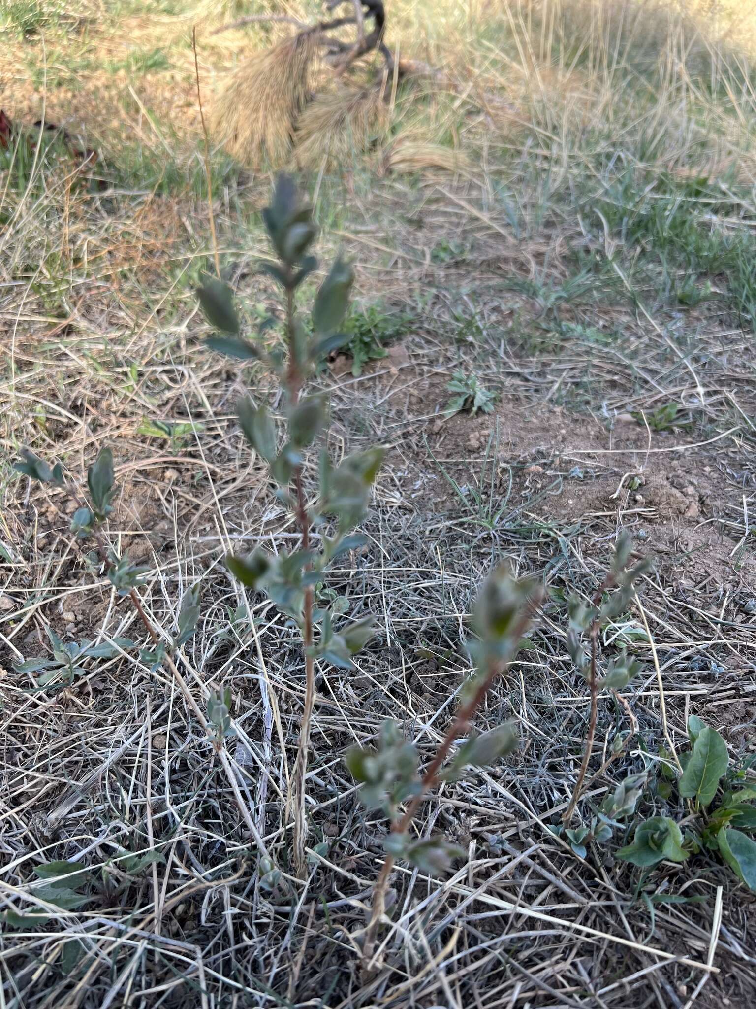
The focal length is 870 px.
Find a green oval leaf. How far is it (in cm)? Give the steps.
Position in the image: (332, 299)
Opposite edges: (321, 335), (343, 259)
Size in pixels = √((343 - 321)² + (335 - 259)²) = 79 px
Physical size ≈ 2.8 cm
Distance from the camera = focal length · physical size / size in pixels = 870 · 2.8 / 79 = 30.8 cm
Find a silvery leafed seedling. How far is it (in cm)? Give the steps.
Position in the image: (289, 458)
Opposite edges: (284, 176), (304, 872)
Size in pixels = √((304 - 284)² + (872 - 176)²) = 696 px
Physical size ≈ 26.0 cm
Distance from the camera = focal length · physical size / size in pixels = 870 · 26.0 / 696 = 32.5 cm
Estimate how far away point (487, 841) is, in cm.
46.0
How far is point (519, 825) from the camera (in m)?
0.462
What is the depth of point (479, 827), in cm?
46.4
